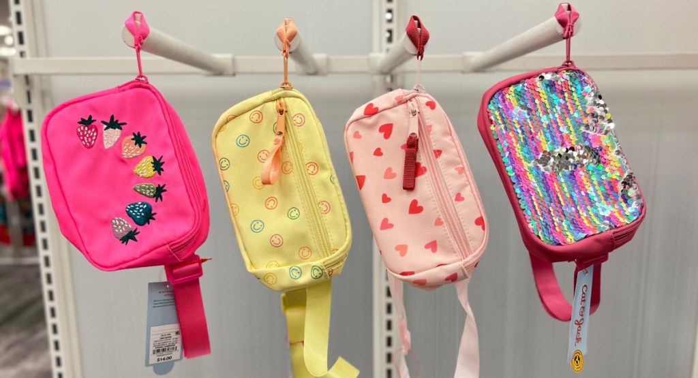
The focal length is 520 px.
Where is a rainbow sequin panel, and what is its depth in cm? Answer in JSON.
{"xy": [563, 157], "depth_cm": 48.3}
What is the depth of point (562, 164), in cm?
48.2
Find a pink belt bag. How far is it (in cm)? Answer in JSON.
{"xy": [131, 187], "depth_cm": 48.6}
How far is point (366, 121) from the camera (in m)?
0.487
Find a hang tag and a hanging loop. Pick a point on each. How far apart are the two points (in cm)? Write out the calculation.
Hang tag: pixel (580, 319), depth ≈ 48.9 cm
Hanging loop: pixel (418, 42), depth ≈ 45.5 cm
Offset across the image ≈ 29.4 cm
Depth offset = 48.9 − 45.5 = 3.4 cm
Distance = √(offset across the image² + depth offset²) = √(29.4² + 3.4²) = 29.6 cm
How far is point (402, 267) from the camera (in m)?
0.471
